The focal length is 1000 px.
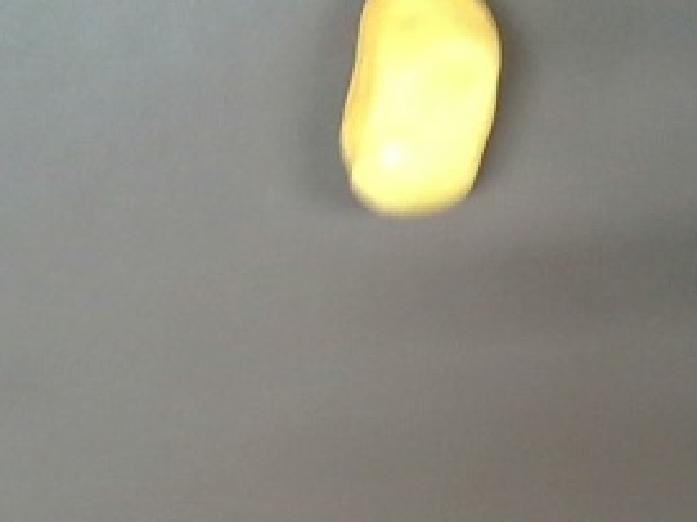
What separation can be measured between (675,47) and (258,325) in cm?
21.6

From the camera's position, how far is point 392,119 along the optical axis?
0.379 metres

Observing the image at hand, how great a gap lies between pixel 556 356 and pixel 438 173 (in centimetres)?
11.9

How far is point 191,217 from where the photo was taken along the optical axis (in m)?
0.451

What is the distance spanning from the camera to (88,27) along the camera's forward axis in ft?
1.429

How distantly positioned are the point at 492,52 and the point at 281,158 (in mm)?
110

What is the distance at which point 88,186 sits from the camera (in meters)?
0.450

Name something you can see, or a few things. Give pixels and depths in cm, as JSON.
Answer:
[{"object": "potato", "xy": [420, 91], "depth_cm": 37.5}]

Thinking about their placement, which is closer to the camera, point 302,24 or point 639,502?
point 302,24

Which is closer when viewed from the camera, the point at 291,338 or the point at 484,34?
the point at 484,34

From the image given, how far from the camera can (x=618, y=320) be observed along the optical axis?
449 mm

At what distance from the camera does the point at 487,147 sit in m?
0.436

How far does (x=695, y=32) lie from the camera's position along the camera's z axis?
0.421 m

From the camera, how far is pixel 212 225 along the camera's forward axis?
451 mm

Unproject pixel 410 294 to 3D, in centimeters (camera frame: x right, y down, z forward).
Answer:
(2.8, 1.6, 45.3)

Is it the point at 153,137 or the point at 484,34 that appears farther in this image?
the point at 153,137

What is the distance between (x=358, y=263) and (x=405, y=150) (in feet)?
0.270

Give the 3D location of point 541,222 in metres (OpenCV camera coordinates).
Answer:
(0.085, -0.016, 0.442)
